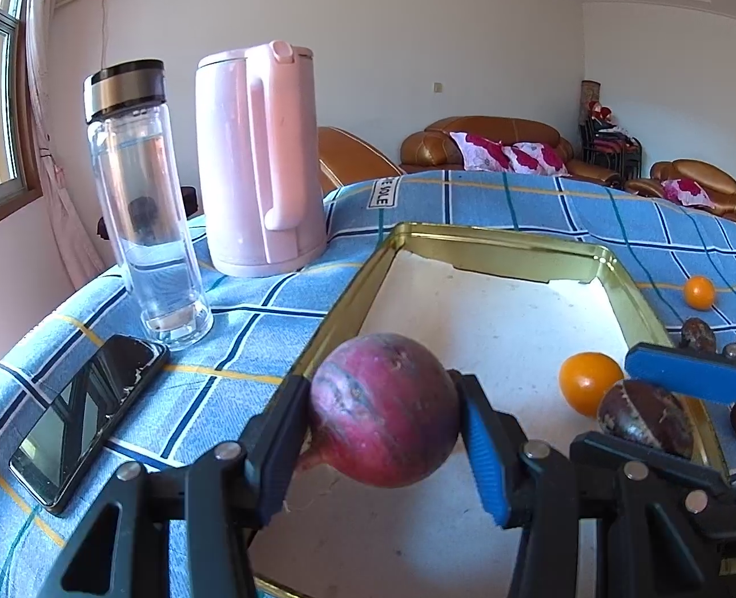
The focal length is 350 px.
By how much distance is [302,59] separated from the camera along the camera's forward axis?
10.43 inches

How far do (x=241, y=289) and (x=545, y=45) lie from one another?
4181 mm

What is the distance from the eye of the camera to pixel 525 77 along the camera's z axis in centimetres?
278.7

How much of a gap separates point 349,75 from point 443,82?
2.805 feet

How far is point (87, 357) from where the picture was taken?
0.215 m

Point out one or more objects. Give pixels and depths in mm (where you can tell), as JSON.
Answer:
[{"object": "pink kettle", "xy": [261, 161]}, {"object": "glass bottle", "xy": [144, 201]}, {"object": "gold-rimmed tray", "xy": [506, 315], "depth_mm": 250}, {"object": "small orange", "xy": [588, 380], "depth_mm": 151}, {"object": "round purple-red fruit", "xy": [386, 409], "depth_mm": 92}, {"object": "phone", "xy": [89, 418]}]

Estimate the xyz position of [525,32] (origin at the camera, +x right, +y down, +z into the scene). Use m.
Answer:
(1.590, -2.749, 2.536)

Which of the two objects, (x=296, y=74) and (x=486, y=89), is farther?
(x=486, y=89)

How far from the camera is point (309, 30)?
72.99 inches

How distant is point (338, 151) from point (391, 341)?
1.270 metres

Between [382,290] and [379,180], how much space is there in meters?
0.224

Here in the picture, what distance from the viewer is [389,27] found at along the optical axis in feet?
6.767

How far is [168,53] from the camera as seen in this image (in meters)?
1.512

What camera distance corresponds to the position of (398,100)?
240.0 centimetres

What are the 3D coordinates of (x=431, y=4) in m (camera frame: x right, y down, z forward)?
(0.496, -2.419, 2.079)

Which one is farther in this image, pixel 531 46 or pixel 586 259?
pixel 531 46

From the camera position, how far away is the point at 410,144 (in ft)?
8.130

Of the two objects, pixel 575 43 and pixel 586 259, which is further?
pixel 575 43
